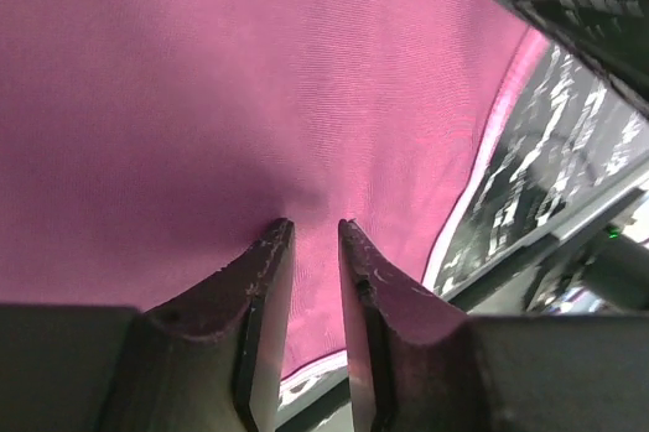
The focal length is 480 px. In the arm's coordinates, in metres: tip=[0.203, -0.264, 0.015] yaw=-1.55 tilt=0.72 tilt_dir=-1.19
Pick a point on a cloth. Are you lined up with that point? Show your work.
Cloth: pixel (177, 57)
Where the gripper would land if lowered straight down: (304, 222)
Gap right in the picture ~ -0.032 m
Gap up in the picture ~ 0.064 m
Picture right, in the arm's axes = (cos(yaw), sin(yaw)) = (cos(-1.55), sin(-1.55)) = (0.021, -1.000)
Picture up, in the arm's axes = (-sin(yaw), cos(yaw)) = (1.000, 0.021)
Move = gap right * picture right + gap up * picture up = -0.032 * (0.021, -1.000) + 0.064 * (1.000, 0.021) = (0.063, 0.033) m
New position = tip + move = (0.203, -0.264) + (0.063, 0.033) = (0.266, -0.231) m
Length of the move = sqrt(0.063**2 + 0.033**2) = 0.071 m
Lined up (within 0.02 m)? 0.071 >= 0.02, so no
